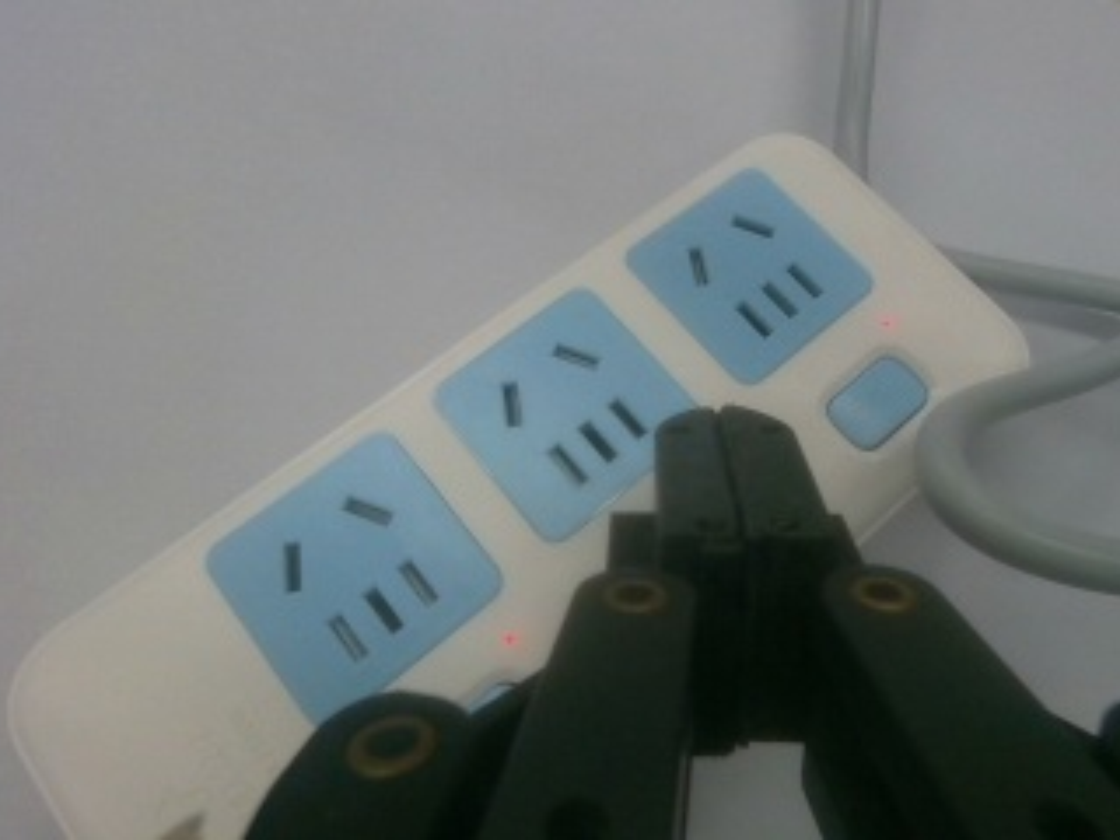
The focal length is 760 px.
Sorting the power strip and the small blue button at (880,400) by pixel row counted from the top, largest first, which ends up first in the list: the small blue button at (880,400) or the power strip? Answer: The power strip.
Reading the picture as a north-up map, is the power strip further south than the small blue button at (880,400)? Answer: Yes.
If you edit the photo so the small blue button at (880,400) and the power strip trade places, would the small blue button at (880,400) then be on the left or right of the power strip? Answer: Left.
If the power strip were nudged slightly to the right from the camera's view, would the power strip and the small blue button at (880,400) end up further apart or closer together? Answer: Closer together.
